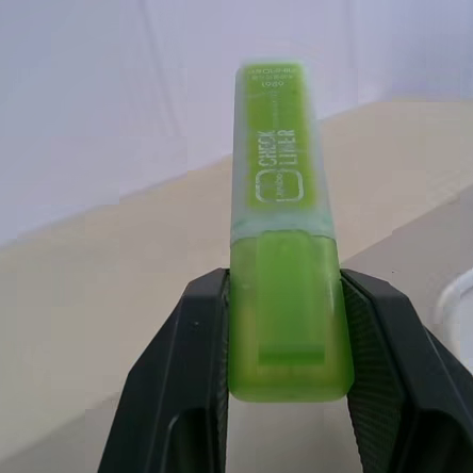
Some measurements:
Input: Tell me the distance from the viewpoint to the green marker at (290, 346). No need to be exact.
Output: 0.08 meters, roughly.
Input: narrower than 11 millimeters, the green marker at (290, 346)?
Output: no
